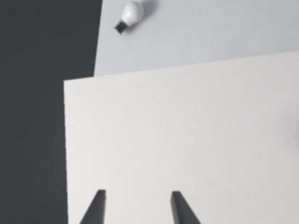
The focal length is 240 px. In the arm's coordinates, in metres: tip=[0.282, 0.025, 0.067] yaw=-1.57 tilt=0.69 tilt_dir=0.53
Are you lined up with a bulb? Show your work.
Bulb: at (130, 16)
Where the gripper would land, going straight down: (172, 166)
Error right in the picture ≈ -0.042 m
Error up in the picture ≈ 0.144 m
Picture right, in the arm's axes = (cos(yaw), sin(yaw)) = (cos(-1.57), sin(-1.57)) = (0.001, -1.000)
Picture up, in the arm's axes = (-sin(yaw), cos(yaw)) = (1.000, 0.001)
Move = error right × picture right + error up × picture up = -0.042 × (0.001, -1.000) + 0.144 × (1.000, 0.001) = (0.144, 0.042) m
New position = tip + move = (0.282, 0.025) + (0.144, 0.042) = (0.426, 0.067) m
Length of the move = √(0.144² + 0.042²) = 0.150 m
Lined up (within 0.02 m)? 0.150 ≥ 0.02, so no
